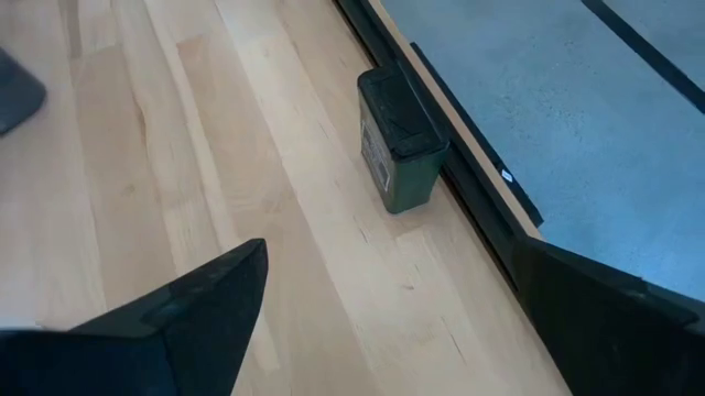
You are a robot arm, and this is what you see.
In this picture, how far from the camera is the dark green squarish tin located at [402, 140]?
(A) 0.25 m
(B) 0.18 m
(C) 0.36 m
=> B
In this picture, how far from the camera is pixel [437, 162]?
(A) 0.19 m
(B) 0.58 m
(C) 0.33 m
=> A
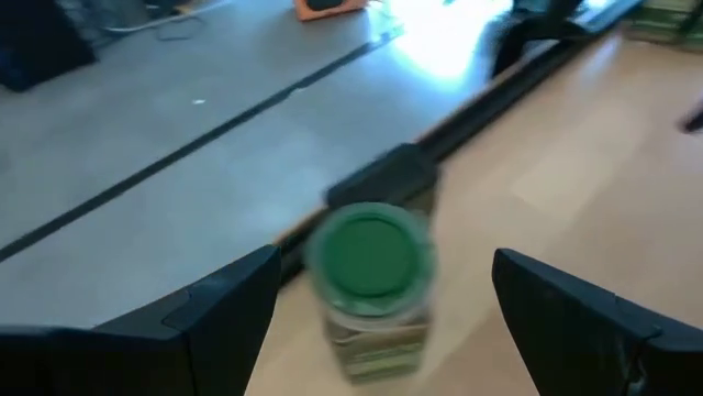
In this picture, how far from the camera is the green-lidded spice jar located at [368, 275]?
(A) 0.12 m
(B) 0.21 m
=> A
In this picture, how far from the camera is pixel [296, 90]?
(A) 0.31 m
(B) 1.77 m
(C) 1.00 m
(D) 0.56 m
=> B
